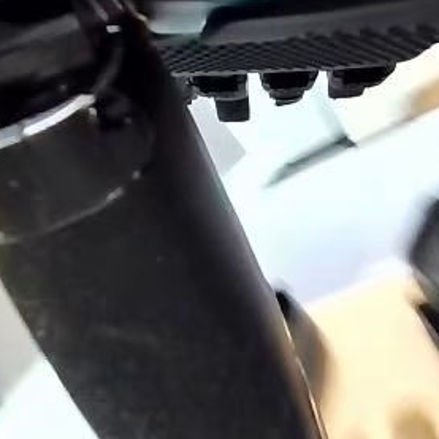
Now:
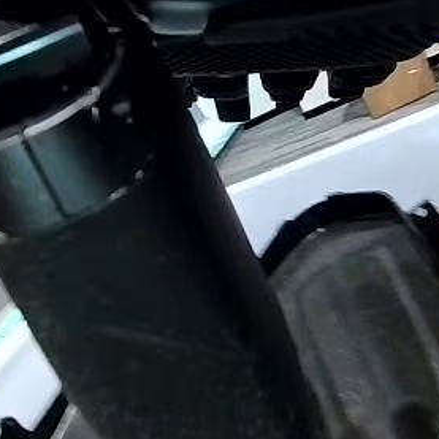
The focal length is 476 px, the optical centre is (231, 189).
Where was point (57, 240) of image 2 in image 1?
on the gripper
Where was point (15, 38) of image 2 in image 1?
moved
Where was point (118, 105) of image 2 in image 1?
on the gripper
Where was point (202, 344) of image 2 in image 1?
on the gripper
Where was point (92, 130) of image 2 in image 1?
on the gripper
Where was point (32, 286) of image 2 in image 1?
on the gripper
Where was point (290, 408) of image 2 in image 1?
on the gripper
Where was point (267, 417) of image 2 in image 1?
on the gripper
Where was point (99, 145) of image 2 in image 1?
on the gripper
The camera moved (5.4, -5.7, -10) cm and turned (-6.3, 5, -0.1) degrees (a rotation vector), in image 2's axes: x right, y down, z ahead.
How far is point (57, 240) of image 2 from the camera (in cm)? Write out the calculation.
Same point in image 1: it moves with the camera, so can't triangulate
Depth ≈ 5.9 cm
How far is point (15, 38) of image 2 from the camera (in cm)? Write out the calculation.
Same point in image 1: it moved, so can't triangulate
Depth ≈ 5.8 cm
